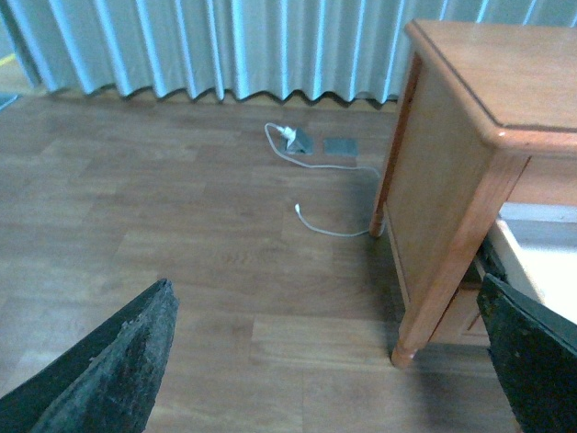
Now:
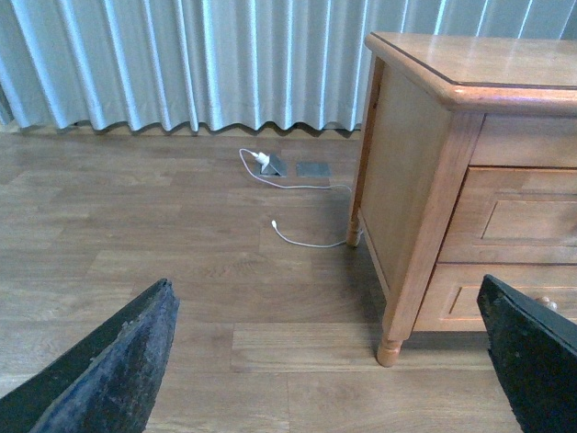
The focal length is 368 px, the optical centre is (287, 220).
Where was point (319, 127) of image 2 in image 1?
[349, 98]
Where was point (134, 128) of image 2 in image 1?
[160, 94]
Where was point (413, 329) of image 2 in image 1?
[430, 340]
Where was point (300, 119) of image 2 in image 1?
[330, 89]
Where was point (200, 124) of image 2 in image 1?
[226, 91]
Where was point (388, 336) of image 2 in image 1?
[404, 344]
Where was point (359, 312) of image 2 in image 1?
[377, 309]
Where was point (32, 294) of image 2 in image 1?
[65, 273]
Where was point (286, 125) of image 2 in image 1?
[314, 95]
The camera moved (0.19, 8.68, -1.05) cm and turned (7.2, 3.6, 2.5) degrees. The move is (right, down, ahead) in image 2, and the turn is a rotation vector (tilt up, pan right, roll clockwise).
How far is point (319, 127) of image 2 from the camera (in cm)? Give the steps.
In image 1: (349, 98)
Lens distortion: small
With the camera's turn undone = (349, 98) rotated by (-7.2, -3.6, -2.5) degrees = (320, 146)
Shift in y = 146 − 127 = 19 px
Pixels from centre = 146 − 220 = -74 px
Depth = (focal length × move down − pixels from centre × move ahead) ÷ shift = (368 × 8.68 − (-74) × (-1.05)) ÷ 19 = (3194.24 − 77.7) ÷ 19 = 3116.54 ÷ 19 = 164.0 cm
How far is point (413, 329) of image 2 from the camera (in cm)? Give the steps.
In image 1: (430, 340)
Lens distortion: small
With the camera's turn undone = (430, 340) rotated by (-7.2, -3.6, -2.5) degrees = (416, 384)
Shift in y = 384 − 329 = 55 px
Pixels from centre = 384 − 220 = 164 px
Depth = (focal length × move down − pixels from centre × move ahead) ÷ shift = (368 × 8.68 − 164 × (-1.05)) ÷ 55 = (3194.24 − (-172.2)) ÷ 55 = 3366.44 ÷ 55 = 61.2 cm
